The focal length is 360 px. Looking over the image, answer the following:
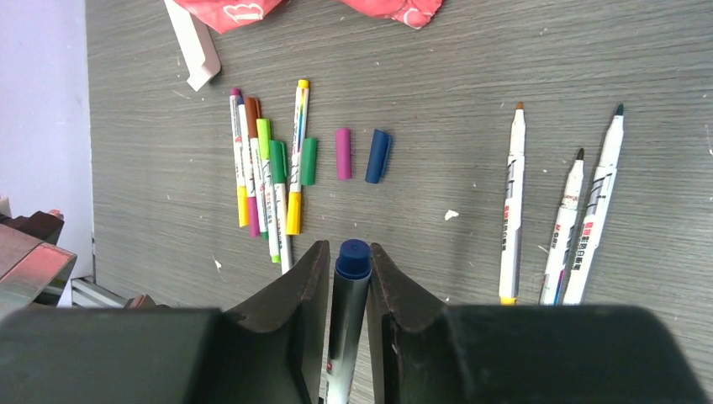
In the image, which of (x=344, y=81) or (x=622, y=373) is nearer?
(x=622, y=373)

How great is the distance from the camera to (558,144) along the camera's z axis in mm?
221

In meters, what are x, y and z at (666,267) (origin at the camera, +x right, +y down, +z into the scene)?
(0.173, 0.033, 0.198)

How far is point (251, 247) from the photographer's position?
1.253 feet

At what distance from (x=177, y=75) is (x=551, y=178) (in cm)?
41.4

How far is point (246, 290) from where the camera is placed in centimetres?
39.2

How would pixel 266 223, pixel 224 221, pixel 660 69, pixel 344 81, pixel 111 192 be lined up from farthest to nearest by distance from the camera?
1. pixel 111 192
2. pixel 224 221
3. pixel 266 223
4. pixel 344 81
5. pixel 660 69

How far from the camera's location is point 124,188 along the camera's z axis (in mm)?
523

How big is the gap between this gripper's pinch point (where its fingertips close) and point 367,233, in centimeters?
15.4

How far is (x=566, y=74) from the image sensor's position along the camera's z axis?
21.6 cm

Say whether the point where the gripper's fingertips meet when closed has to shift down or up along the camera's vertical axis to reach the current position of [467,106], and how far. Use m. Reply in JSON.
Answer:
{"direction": "up", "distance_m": 0.087}

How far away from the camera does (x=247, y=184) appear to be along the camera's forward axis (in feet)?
1.192

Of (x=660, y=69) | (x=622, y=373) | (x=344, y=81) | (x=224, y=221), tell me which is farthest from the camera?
(x=224, y=221)

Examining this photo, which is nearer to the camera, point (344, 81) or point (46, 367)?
point (46, 367)

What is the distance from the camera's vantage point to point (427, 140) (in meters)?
0.267

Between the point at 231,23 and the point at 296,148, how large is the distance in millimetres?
123

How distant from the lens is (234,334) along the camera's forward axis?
0.039 meters

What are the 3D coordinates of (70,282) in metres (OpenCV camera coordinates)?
(-0.512, 0.138, 0.652)

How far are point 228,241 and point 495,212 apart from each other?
0.932 ft

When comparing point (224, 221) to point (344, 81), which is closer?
point (344, 81)

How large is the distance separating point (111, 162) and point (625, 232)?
619 mm

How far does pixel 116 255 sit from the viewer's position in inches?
21.76

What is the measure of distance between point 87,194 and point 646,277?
2.395 ft

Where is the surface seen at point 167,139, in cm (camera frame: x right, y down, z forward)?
(-23.0, -8.4, 45.1)

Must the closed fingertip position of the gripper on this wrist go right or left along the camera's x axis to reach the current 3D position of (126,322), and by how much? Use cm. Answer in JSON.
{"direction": "left", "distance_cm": 1.8}

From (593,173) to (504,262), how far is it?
2.91 inches

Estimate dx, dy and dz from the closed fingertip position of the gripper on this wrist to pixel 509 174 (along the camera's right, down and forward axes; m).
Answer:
(0.103, -0.038, 0.081)
